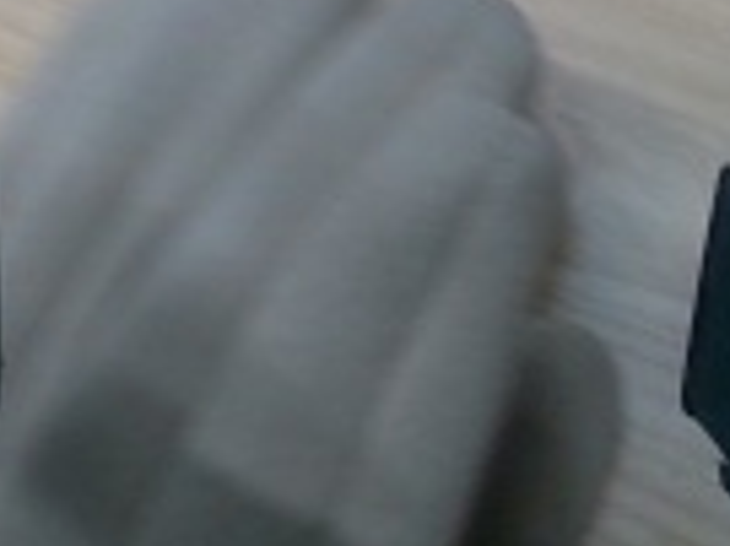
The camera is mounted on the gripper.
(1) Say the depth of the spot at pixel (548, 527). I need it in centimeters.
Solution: 12.9 centimeters or so.
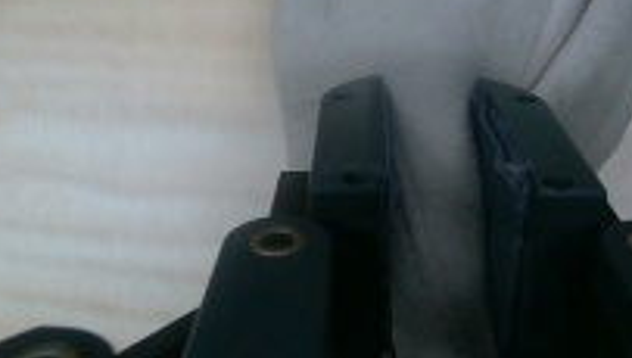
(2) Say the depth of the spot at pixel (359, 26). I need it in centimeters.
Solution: 11.0 centimeters or so.
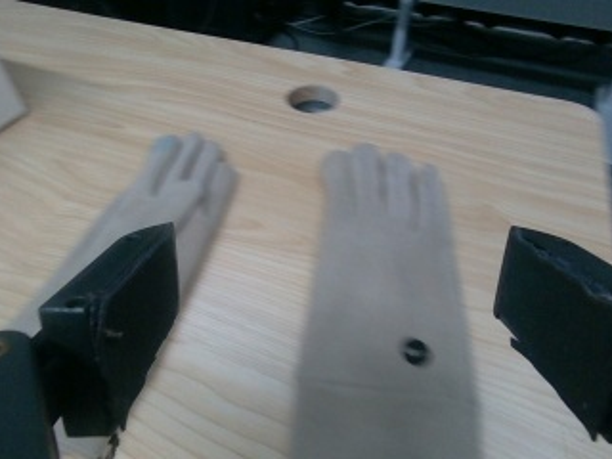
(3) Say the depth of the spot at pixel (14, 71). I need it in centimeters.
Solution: 42.8 centimeters or so.
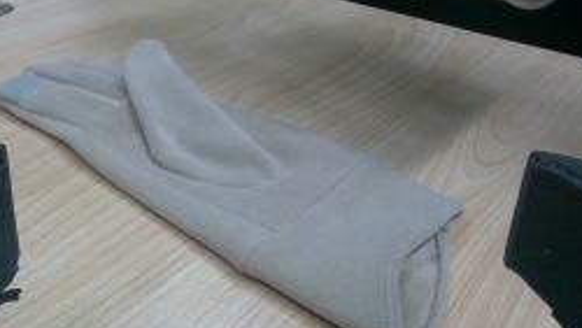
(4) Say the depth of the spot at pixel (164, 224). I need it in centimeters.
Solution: 19.7 centimeters or so.
